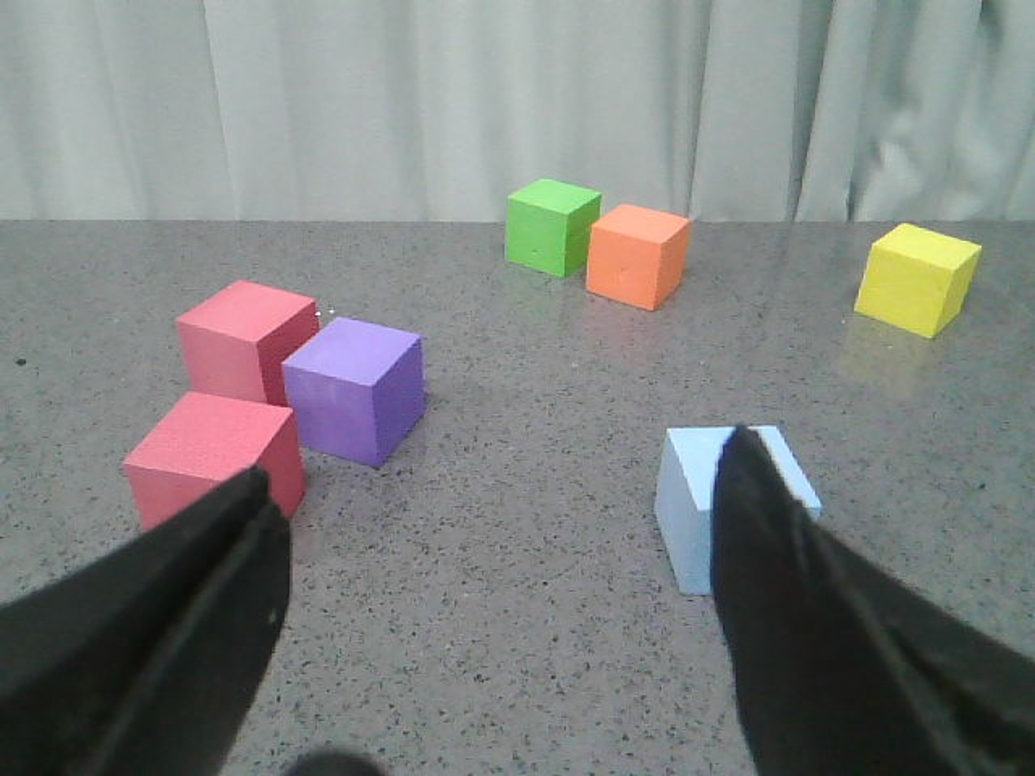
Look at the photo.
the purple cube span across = 9.3 cm.
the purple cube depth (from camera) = 44.3 cm.
